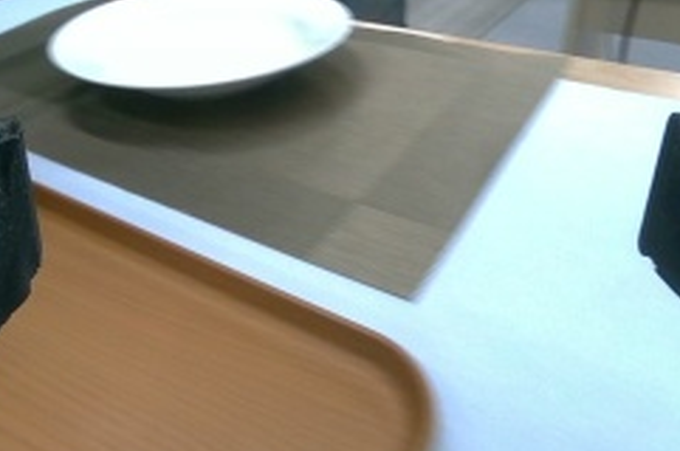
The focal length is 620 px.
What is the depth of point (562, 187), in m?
0.315
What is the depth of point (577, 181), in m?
0.318
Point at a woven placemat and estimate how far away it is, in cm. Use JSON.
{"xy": [334, 162], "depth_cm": 34.4}
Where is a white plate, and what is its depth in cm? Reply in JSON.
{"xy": [198, 40], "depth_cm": 49.5}
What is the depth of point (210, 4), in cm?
51.9
